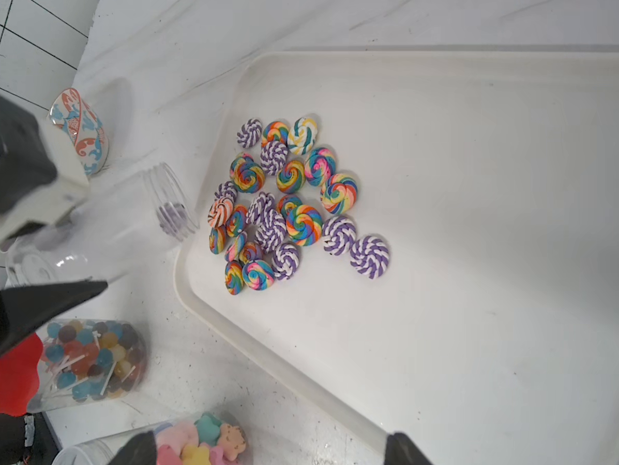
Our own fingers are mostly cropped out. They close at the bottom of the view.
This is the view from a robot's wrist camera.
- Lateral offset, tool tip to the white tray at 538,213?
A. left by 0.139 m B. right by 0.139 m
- B. right by 0.139 m
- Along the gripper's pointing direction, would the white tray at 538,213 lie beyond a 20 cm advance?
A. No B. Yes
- A. No
